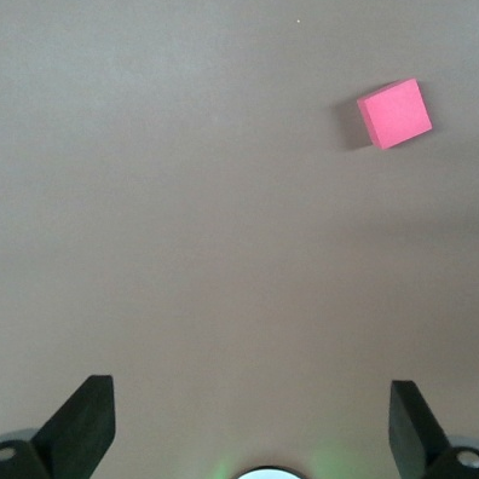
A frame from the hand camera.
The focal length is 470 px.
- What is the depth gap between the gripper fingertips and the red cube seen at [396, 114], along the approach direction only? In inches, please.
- Looks like 14.5 inches.
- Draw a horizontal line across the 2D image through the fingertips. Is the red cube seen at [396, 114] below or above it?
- The red cube seen at [396, 114] appears above the fingertips in the 2D image.
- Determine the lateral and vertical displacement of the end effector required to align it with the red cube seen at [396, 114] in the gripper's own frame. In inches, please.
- Shift it 5.3 inches to the right and 6.2 inches up.
